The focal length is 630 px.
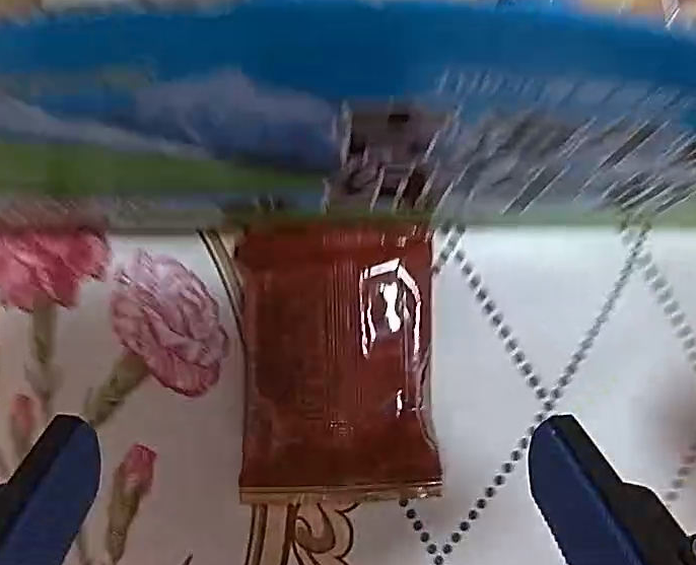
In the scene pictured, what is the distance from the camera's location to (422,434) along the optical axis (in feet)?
0.57

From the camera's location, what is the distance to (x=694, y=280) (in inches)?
7.19

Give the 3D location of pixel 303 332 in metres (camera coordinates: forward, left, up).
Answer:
(0.177, 0.012, -0.014)

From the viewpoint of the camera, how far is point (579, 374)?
17.5 cm

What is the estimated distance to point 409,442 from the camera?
172 mm

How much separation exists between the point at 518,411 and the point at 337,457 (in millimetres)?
53

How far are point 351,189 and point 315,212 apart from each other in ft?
0.07

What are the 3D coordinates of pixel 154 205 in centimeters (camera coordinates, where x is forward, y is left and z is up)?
(15.5, 5.0, 2.0)

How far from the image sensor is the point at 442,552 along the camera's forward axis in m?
0.17

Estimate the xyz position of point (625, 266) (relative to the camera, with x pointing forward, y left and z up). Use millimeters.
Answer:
(182, -87, 4)

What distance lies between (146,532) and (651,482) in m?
0.15

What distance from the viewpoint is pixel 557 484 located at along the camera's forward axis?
0.329ft

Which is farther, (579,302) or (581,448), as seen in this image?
(579,302)

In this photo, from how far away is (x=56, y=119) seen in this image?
4.22 inches

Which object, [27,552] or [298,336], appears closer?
[27,552]

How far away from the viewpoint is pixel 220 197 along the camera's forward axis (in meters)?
0.15

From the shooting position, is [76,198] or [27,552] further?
[76,198]

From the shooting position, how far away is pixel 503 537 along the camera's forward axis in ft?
0.54

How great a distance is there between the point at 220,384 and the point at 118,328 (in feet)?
0.12

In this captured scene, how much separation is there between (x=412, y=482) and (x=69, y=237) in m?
0.13

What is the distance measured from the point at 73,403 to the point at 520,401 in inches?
5.17
